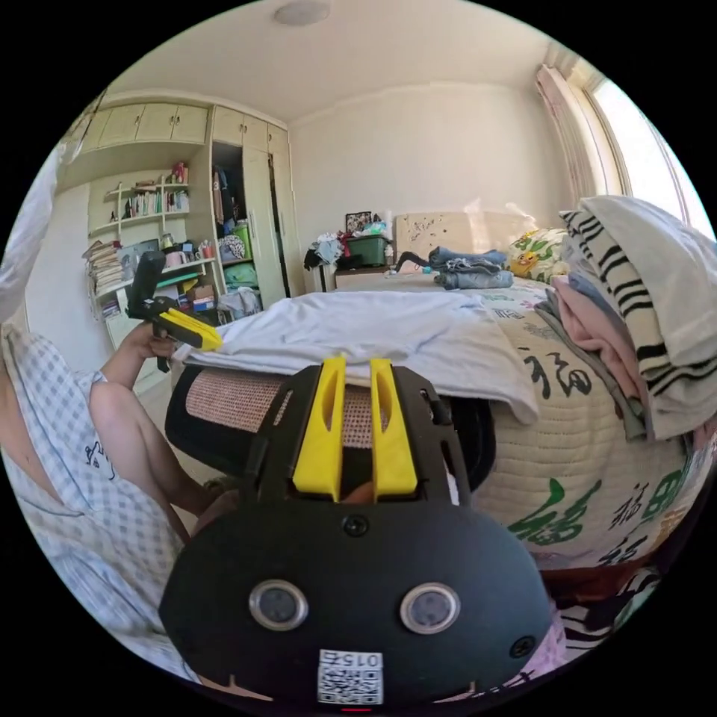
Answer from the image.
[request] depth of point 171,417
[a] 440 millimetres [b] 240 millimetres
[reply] b
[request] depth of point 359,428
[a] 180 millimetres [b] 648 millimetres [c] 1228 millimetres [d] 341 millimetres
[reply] a
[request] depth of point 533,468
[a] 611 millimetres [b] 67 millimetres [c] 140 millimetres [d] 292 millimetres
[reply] c
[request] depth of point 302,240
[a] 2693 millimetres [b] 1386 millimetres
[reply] a
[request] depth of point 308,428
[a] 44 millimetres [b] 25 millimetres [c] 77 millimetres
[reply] c
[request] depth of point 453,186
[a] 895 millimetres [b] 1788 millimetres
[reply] b
